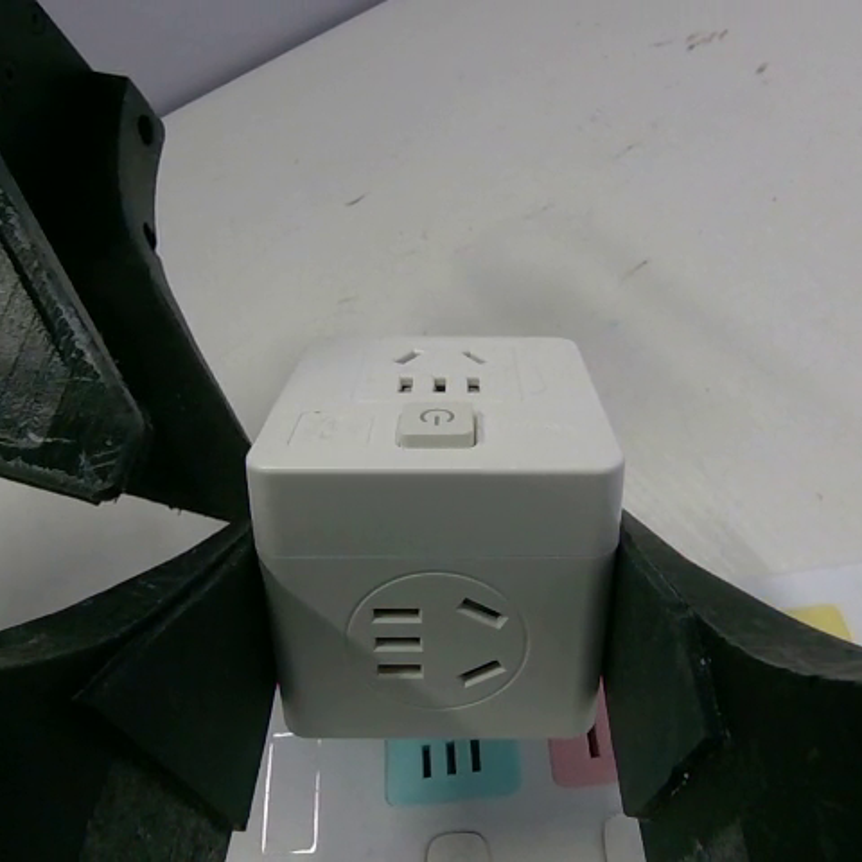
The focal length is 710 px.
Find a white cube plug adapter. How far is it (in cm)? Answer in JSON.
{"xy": [439, 476], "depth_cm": 10.4}
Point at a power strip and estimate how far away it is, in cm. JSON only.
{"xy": [338, 800], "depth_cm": 17.6}
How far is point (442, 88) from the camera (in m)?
0.437
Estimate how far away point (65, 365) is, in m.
0.103
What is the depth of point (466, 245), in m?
0.340
